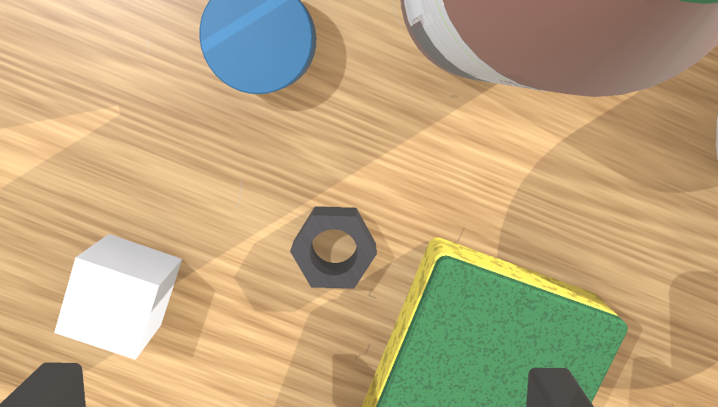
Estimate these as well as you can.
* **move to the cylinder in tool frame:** 0.8 inches to the left / 2.8 inches up / 3.4 inches forward
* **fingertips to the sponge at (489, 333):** 3.8 inches
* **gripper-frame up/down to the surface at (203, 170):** 1.1 inches up
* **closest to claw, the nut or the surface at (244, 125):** the nut
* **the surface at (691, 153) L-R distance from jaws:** 5.0 inches to the right
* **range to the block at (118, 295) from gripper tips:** 4.1 inches
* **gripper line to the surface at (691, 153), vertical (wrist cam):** 1.3 inches up
